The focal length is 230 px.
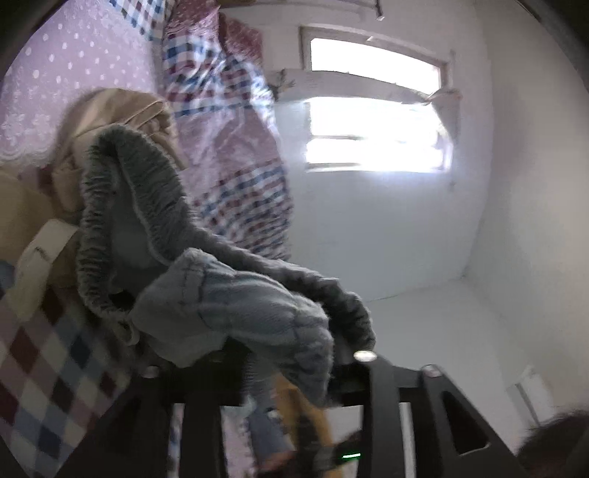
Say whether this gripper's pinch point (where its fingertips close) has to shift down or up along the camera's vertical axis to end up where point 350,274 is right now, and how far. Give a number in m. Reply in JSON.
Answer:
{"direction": "down", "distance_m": 0.115}

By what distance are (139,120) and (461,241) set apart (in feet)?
8.231

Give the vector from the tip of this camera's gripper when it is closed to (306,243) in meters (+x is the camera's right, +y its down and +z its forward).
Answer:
(0.112, -0.115, 1.424)

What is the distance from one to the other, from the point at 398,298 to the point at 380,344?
58.1 centimetres

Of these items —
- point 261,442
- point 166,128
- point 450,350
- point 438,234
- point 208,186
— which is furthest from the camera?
point 438,234

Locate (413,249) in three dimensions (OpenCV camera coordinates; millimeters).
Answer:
(1065, -54, 1744)

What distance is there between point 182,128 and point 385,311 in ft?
6.506

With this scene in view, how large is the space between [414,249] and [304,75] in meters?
1.580

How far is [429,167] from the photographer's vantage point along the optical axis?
1438 mm

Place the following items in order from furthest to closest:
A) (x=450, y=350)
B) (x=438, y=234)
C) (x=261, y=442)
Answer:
(x=438, y=234)
(x=450, y=350)
(x=261, y=442)

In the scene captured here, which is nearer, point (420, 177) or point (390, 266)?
point (420, 177)

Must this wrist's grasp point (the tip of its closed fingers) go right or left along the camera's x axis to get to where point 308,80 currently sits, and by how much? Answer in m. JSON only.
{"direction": "right", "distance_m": 0.092}

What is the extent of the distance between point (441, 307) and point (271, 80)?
89.08 inches

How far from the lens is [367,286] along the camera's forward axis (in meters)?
1.867

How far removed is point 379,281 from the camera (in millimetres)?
1870

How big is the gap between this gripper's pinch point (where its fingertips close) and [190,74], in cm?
56.6

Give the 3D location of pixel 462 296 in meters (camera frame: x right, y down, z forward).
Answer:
(1.825, 0.435, 1.862)

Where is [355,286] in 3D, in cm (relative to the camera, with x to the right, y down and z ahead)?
(55.1, 26.6, 184.5)

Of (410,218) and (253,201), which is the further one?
(410,218)

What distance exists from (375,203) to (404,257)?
0.624 m

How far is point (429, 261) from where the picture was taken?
1861 millimetres

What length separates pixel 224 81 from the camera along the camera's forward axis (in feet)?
1.868

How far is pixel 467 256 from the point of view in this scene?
1.949m

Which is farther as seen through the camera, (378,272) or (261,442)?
(378,272)

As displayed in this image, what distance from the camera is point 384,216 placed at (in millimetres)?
1544

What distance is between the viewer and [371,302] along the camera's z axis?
1969 mm

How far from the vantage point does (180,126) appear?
42.4 cm
